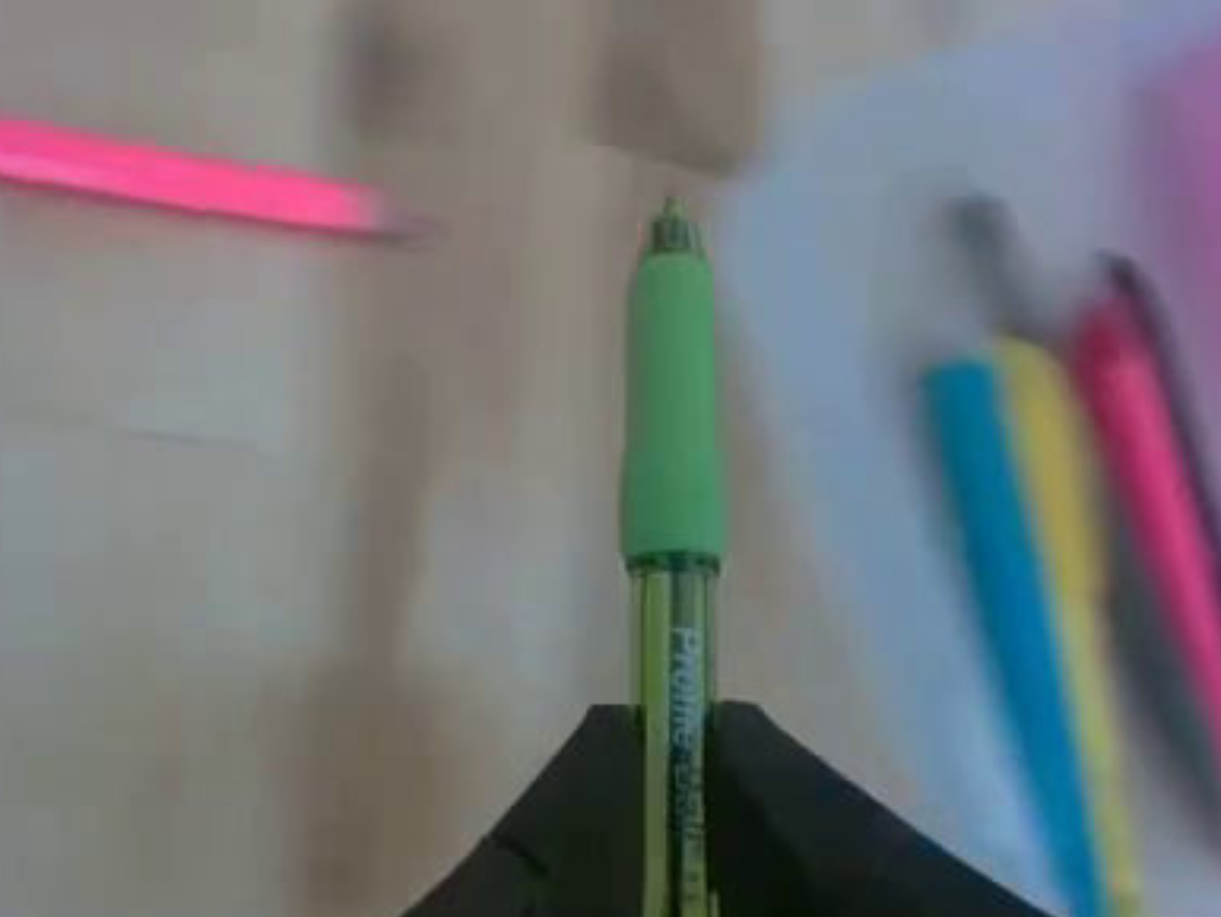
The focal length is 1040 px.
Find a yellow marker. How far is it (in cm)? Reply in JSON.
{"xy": [1057, 483], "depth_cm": 19.5}
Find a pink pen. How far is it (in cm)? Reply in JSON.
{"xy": [1114, 360], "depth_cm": 20.5}
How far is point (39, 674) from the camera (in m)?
0.138
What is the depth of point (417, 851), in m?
0.159
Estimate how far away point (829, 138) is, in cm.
19.7
